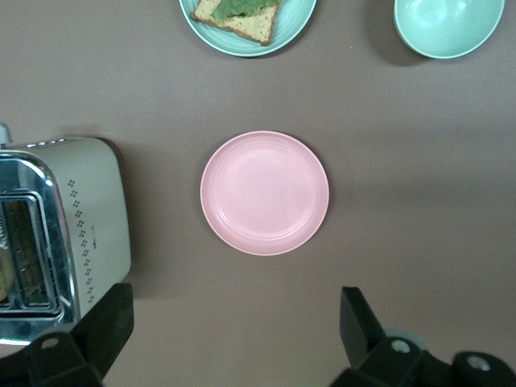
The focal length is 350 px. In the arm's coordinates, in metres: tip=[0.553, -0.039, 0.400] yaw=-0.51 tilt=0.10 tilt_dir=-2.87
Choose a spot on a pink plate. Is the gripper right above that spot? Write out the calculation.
Pink plate: pixel (263, 187)
Spot straight below the gripper: (271, 171)
Error right in the image ≈ -0.014 m
Error up in the image ≈ -0.025 m
Image right, in the arm's axes = (cos(yaw), sin(yaw)) = (cos(-0.51), sin(-0.51)) = (0.873, -0.488)
Image up, in the arm's axes = (-sin(yaw), cos(yaw)) = (0.488, 0.873)
Move = error right × image right + error up × image up = -0.014 × (0.873, -0.488) + (-0.025) × (0.488, 0.873) = (-0.024, -0.015) m
Target = tip + move = (0.553, -0.039) + (-0.024, -0.015) = (0.529, -0.054) m
Distance to move = √((-0.024)² + (-0.015)²) = 0.028 m
Lined up (within 0.02 m)? 0.028 ≥ 0.02, so no
